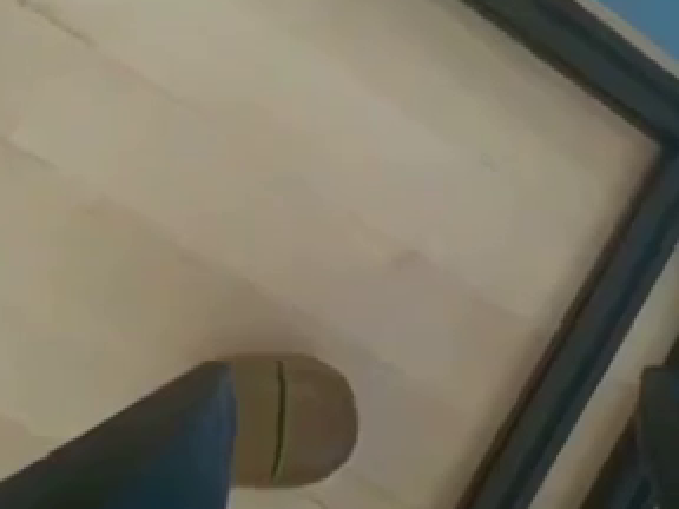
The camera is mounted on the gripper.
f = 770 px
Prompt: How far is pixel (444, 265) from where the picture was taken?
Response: Approximately 32.6cm.

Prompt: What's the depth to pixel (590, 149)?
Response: About 33.7cm from the camera.

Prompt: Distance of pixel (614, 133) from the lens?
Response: The depth is 33.9cm.

